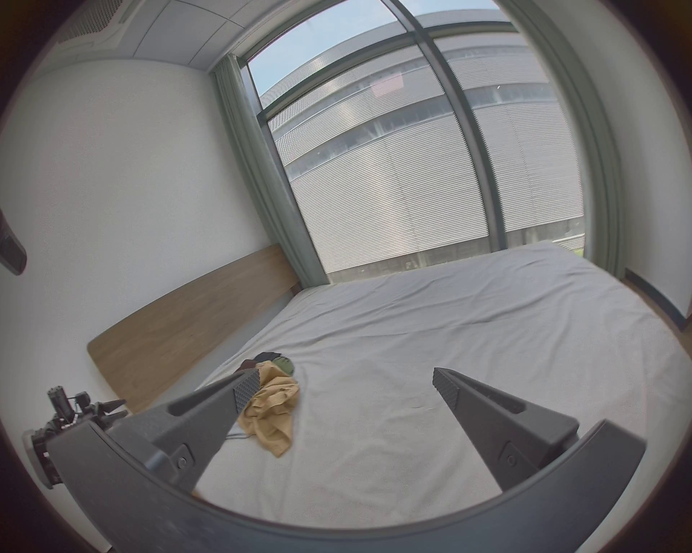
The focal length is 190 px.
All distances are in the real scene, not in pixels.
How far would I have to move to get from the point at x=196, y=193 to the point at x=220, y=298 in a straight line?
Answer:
0.750 metres.
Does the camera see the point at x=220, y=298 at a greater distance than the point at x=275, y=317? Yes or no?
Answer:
No.
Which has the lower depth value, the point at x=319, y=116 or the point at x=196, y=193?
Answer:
The point at x=196, y=193.
